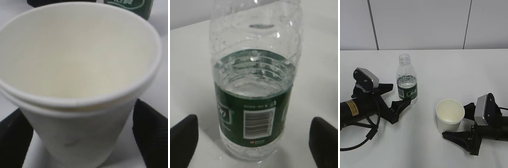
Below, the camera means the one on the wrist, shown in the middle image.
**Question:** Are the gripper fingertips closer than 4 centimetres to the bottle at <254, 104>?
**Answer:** yes

